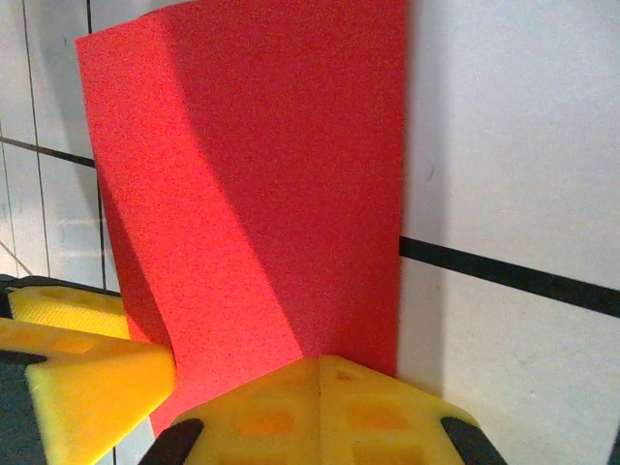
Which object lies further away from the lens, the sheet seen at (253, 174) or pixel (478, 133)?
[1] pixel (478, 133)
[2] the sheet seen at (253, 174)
[2]

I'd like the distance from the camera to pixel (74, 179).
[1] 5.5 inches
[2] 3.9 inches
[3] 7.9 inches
[3]

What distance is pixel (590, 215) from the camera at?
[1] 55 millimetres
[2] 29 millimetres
[1]

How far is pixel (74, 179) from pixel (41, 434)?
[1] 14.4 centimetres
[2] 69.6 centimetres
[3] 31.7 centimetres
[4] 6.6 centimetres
[1]

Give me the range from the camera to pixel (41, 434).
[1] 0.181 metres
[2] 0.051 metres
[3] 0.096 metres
[3]

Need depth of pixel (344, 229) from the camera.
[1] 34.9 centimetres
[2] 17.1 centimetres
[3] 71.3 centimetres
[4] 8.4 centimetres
[4]

